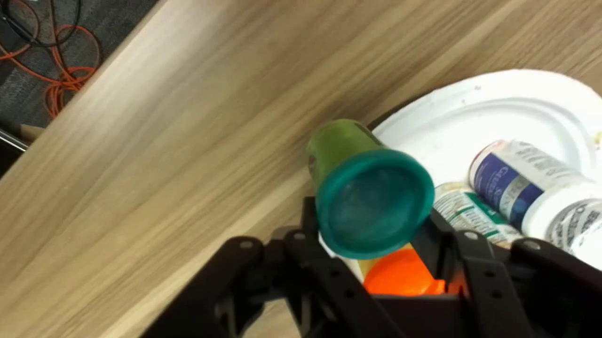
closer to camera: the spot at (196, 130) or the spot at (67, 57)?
spot at (196, 130)
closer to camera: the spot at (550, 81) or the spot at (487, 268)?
spot at (487, 268)
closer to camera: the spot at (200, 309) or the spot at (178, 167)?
spot at (200, 309)
